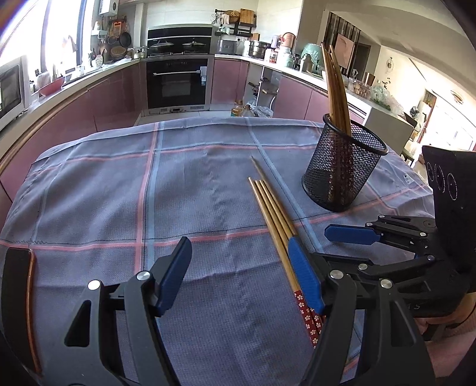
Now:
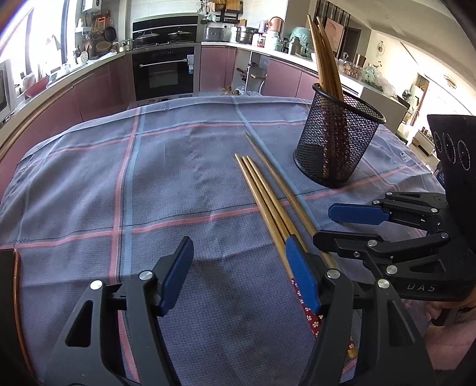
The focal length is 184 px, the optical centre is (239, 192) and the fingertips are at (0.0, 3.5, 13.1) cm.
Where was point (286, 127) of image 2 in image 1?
[296, 151]
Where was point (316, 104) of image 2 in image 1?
[325, 136]
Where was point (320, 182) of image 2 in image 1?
[325, 206]
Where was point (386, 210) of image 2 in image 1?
[378, 232]
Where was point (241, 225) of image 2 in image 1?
[253, 244]
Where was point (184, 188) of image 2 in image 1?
[203, 208]
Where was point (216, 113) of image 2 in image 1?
[231, 135]
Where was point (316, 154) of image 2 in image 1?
[323, 179]
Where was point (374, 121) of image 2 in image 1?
[378, 154]
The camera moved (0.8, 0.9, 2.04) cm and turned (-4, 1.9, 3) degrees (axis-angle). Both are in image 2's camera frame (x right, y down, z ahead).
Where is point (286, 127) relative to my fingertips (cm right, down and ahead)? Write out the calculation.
In image 1: (296, 151)
Lens distortion: small
Corrected for the turn = (296, 151) rotated by (4, -1.9, -3) degrees = (288, 135)
Parallax in y = 135 - 127 = 8 px, too small to triangulate
Depth ~ 27.6 cm
Right of the camera ~ 7.4 cm
Down from the camera ~ -10.4 cm
Offset = (right, down, depth) - fingertips = (7.4, -10.4, 27.6) - (0.0, 3.5, 13.1) = (7.4, -13.9, 14.5) cm
Between the fingers? no
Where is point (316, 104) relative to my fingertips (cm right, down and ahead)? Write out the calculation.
In image 1: (325, 136)
Lens distortion: too large to triangulate
Depth ~ 16.3 cm
Right of the camera ~ 8.0 cm
Down from the camera ~ -9.1 cm
Offset = (right, down, depth) - fingertips = (8.0, -9.1, 16.3) - (0.0, 3.5, 13.1) = (8.0, -12.6, 3.2) cm
Between the fingers? no
